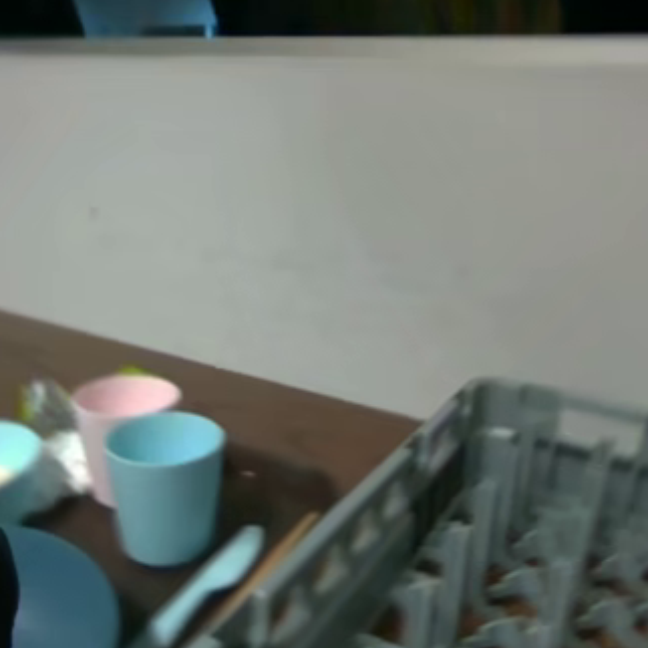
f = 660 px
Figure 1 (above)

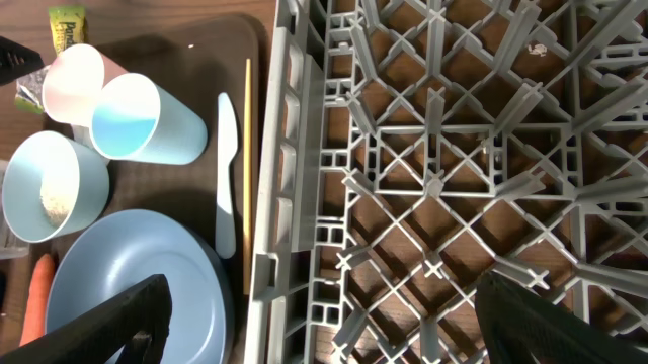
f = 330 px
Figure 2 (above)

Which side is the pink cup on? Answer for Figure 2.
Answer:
left
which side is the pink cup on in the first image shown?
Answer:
left
